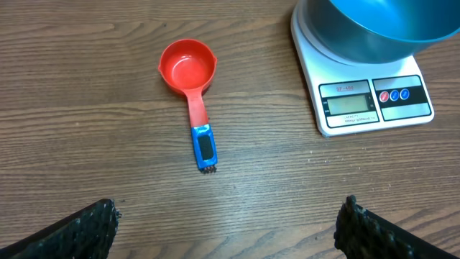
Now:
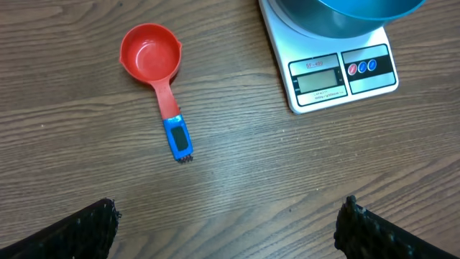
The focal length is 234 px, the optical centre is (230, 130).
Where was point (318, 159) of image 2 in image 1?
[348, 185]
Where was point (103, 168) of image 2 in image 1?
[126, 170]
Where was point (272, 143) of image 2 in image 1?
[298, 163]
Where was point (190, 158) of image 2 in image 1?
[214, 169]
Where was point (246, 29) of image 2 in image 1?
[277, 53]
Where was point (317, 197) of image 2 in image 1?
hidden
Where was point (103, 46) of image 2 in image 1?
[144, 58]
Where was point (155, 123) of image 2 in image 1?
[183, 131]
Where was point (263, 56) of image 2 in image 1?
[293, 79]
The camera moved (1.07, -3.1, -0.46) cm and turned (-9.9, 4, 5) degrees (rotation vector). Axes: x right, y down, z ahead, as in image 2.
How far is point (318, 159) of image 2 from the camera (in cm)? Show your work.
Match in image 1: (348, 185)
Lens distortion: small
With the camera's turn undone = (348, 185) rotated by (9.9, -4, -5) degrees = (328, 133)
Disparity in y = 133 - 159 = -26 px
Pixels from centre = 133 - 130 = 3 px
Depth = (focal length × move down - pixels from centre × move ahead) / disparity = (234 × (-3.1) - 3 × (-0.46)) / (-26) = (-725.4 - (-1.38)) / (-26) = -724.02 / (-26) = 27.8 cm
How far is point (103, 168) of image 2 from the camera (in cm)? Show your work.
Match in image 1: (126, 170)
Lens distortion: small
With the camera's turn undone = (126, 170) rotated by (9.9, -4, -5) degrees = (110, 140)
Disparity in y = 140 - 168 = -28 px
Pixels from centre = 140 - 130 = 10 px
Depth = (focal length × move down - pixels from centre × move ahead) / disparity = (234 × (-3.1) - 10 × (-0.46)) / (-28) = (-725.4 - (-4.6)) / (-28) = -720.8 / (-28) = 25.7 cm
